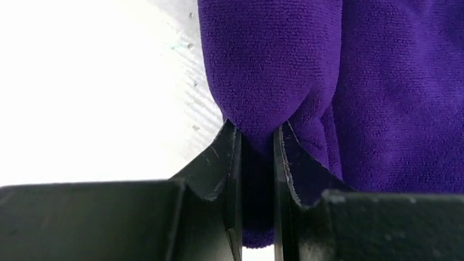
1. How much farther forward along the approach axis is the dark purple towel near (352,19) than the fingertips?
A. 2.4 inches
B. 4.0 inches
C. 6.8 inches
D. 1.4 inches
D
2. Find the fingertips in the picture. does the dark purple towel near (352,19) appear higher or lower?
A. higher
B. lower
A
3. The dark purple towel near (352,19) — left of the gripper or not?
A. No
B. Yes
A
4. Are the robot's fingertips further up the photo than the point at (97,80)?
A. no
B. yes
A
